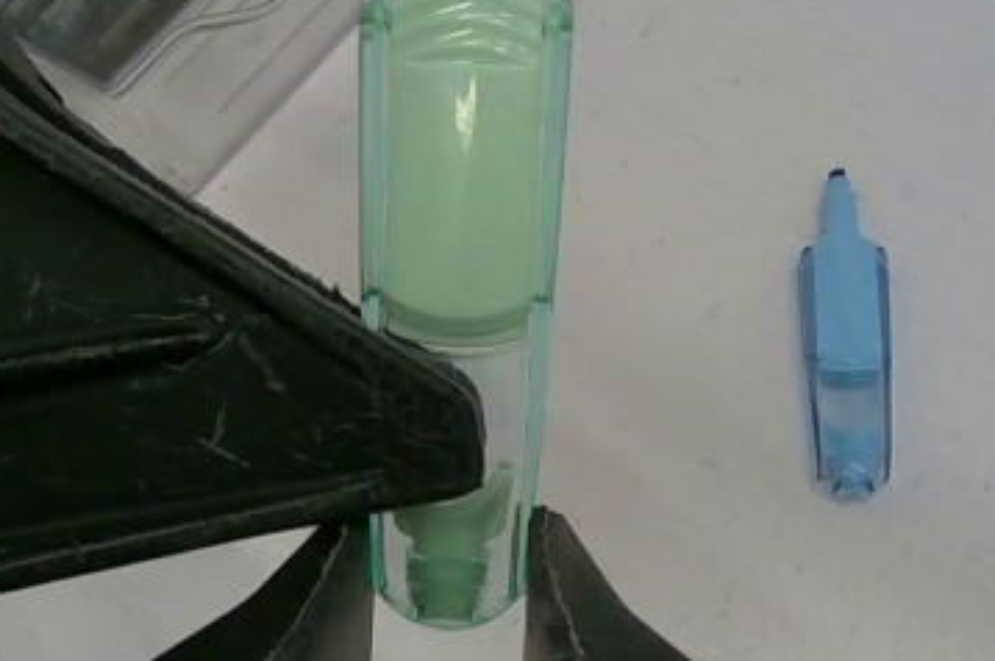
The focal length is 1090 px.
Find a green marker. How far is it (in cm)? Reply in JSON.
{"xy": [468, 26], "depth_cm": 13.1}
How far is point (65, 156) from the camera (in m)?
0.119
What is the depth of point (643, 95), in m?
0.399
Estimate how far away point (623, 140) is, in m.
0.391
